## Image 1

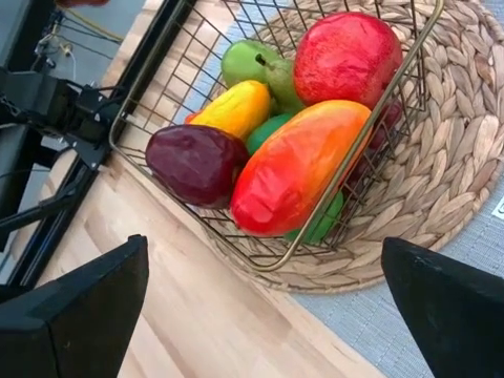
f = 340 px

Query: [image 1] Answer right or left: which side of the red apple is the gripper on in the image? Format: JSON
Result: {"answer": "left"}
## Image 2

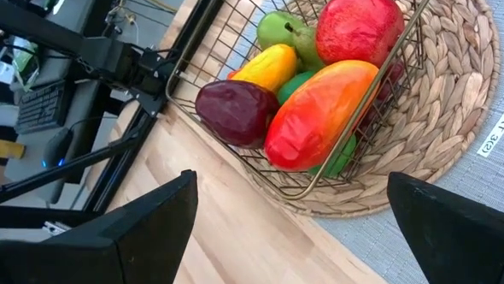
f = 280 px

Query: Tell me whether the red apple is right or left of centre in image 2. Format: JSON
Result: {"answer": "right"}
